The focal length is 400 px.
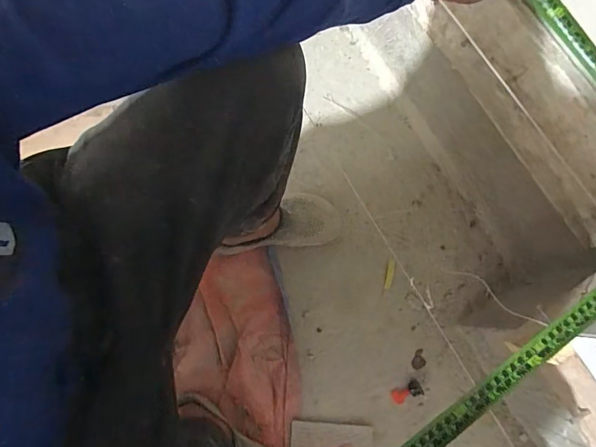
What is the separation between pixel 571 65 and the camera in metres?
0.47

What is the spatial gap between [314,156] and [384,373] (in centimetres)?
47.3

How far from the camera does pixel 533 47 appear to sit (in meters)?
0.50

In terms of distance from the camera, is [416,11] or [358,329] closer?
[416,11]

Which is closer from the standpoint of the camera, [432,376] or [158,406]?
[158,406]

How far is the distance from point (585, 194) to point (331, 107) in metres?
0.54

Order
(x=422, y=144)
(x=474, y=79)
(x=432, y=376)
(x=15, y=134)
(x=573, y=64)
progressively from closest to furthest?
1. (x=15, y=134)
2. (x=573, y=64)
3. (x=474, y=79)
4. (x=432, y=376)
5. (x=422, y=144)

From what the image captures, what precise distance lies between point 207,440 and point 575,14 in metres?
0.75

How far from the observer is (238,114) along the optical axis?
37.9 centimetres

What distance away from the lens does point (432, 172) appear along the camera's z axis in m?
0.88

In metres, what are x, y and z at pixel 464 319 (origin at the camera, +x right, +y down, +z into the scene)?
(0.331, 0.191, 0.794)

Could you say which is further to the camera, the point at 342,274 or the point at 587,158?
the point at 342,274

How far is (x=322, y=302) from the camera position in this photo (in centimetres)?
80.8

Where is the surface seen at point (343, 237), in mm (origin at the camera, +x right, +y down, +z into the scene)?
(96, 30, 846)

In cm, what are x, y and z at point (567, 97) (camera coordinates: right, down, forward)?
(33.1, -15.4, 49.0)

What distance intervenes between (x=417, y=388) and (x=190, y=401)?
42.3 cm

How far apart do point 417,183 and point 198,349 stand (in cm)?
56.6

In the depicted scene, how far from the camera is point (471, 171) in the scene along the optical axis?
0.80 metres

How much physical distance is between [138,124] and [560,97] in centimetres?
49.8

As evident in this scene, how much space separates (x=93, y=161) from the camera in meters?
0.40

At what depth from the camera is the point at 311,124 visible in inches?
35.59

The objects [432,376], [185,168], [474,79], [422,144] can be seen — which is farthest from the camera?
[422,144]

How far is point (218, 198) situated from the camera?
0.41 meters
